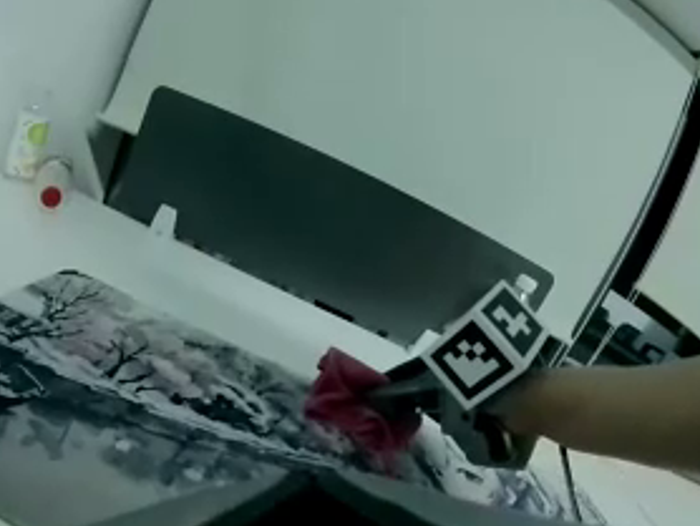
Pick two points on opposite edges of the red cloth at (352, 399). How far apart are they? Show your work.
Physical span ~ 12.5 cm
Edge pixels: (318, 380), (415, 434)
Span in the image = sqrt((415 - 318)**2 + (434 - 380)**2) = 111 px
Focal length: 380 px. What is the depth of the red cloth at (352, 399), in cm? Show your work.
Distance from the camera = focal length * physical span / span in the image = 380 * 12.5 / 111 = 42.8 cm
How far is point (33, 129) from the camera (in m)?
0.57
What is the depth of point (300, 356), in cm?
50.5
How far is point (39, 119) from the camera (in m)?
0.57
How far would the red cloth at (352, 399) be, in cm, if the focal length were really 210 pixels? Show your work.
Distance from the camera = focal length * physical span / span in the image = 210 * 12.5 / 111 = 23.6 cm
